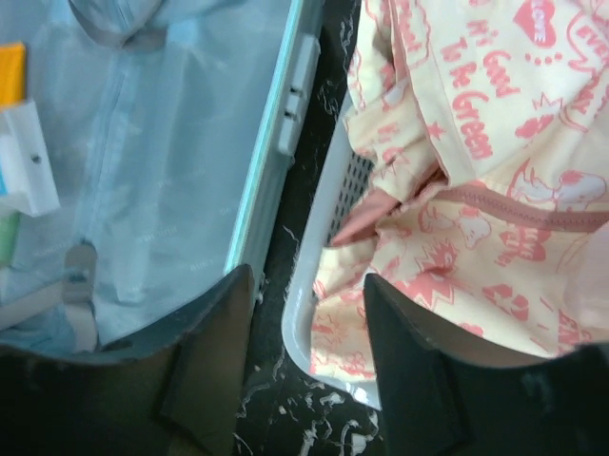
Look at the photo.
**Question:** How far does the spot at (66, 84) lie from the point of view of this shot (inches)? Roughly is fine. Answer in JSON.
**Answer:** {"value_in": 15}

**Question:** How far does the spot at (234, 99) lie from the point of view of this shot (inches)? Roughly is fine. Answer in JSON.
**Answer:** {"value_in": 14}

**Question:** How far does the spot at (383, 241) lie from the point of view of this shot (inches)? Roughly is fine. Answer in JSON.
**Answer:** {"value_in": 9}

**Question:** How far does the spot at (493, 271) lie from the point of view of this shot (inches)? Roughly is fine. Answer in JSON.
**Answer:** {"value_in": 9}

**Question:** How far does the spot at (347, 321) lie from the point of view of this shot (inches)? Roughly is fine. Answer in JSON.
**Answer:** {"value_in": 10}

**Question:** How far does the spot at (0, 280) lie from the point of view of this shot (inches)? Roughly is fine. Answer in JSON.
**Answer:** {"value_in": 16}

